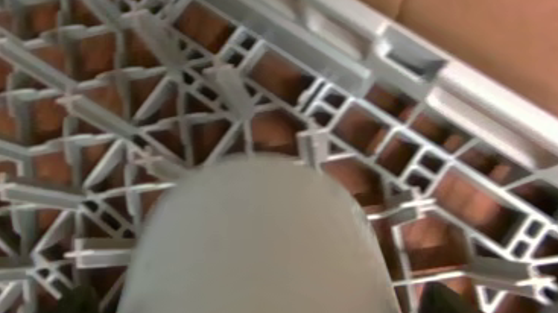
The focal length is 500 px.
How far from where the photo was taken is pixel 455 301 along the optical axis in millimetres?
85

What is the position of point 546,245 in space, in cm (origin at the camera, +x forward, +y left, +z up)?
(28.1, -14.7, -4.9)

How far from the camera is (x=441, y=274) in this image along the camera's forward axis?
282 mm

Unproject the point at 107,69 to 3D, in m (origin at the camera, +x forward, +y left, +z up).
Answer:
(0.323, 0.116, 0.059)

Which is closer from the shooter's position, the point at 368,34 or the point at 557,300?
the point at 368,34

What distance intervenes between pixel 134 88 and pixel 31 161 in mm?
81

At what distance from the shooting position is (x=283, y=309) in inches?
2.84

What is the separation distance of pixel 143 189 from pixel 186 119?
5.1 cm

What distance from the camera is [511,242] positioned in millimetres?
278

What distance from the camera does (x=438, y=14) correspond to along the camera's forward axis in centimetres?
27.3

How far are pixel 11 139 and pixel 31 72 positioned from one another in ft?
0.15

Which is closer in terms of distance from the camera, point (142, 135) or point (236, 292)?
point (236, 292)

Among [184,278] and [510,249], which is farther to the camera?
[510,249]

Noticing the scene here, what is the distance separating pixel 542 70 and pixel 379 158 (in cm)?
9.8

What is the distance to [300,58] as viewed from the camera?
0.30 m

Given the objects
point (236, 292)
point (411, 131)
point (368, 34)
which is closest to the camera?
point (236, 292)

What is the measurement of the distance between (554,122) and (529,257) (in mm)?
98

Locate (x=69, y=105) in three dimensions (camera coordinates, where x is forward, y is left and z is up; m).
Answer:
(0.304, 0.133, 0.032)

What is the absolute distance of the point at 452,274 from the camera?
0.28 m

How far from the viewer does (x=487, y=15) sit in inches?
10.09

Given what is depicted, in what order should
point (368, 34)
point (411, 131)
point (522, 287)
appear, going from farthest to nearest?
point (411, 131)
point (522, 287)
point (368, 34)

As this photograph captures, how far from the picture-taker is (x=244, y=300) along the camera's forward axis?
73 mm
